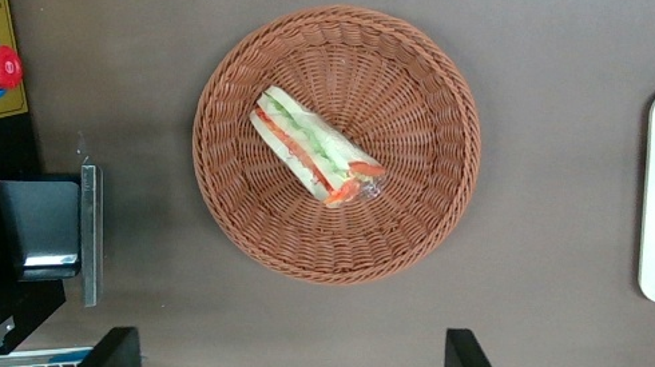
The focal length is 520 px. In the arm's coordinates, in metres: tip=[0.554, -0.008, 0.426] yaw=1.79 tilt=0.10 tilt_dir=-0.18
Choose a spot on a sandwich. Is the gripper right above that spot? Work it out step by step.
Sandwich: at (314, 150)
Going straight down, the gripper lands at: (333, 137)
Offset right in the picture ≈ -0.017 m
Offset up in the picture ≈ -0.011 m
Picture right, in the arm's axes = (cos(yaw), sin(yaw)) = (cos(1.79), sin(1.79)) = (-0.217, 0.976)
Picture up, in the arm's axes = (-sin(yaw), cos(yaw)) = (-0.976, -0.217)
Move = offset right · picture right + offset up · picture up = -0.017 · (-0.217, 0.976) + (-0.011) · (-0.976, -0.217) = (0.014, -0.014) m
Target = tip + move = (0.554, -0.008) + (0.014, -0.014) = (0.568, -0.022) m
Length of the move = √(0.014² + (-0.014)²) = 0.01980 m
Lined up (within 0.02 m)? 0.01980 < 0.02, so yes
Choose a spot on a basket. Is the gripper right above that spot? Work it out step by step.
Basket: at (424, 84)
Going straight down, the gripper lands at: (333, 137)
Offset right in the picture ≈ 0.092 m
Offset up in the picture ≈ 0.042 m
Picture right, in the arm's axes = (cos(yaw), sin(yaw)) = (cos(1.79), sin(1.79)) = (-0.217, 0.976)
Picture up, in the arm's axes = (-sin(yaw), cos(yaw)) = (-0.976, -0.217)
Move = offset right · picture right + offset up · picture up = 0.092 · (-0.217, 0.976) + 0.042 · (-0.976, -0.217) = (-0.061, 0.081) m
Target = tip + move = (0.554, -0.008) + (-0.061, 0.081) = (0.493, 0.073) m
Length of the move = √((-0.061)² + 0.081²) = 0.101 m
Lined up (within 0.02 m)? 0.101 ≥ 0.02, so no
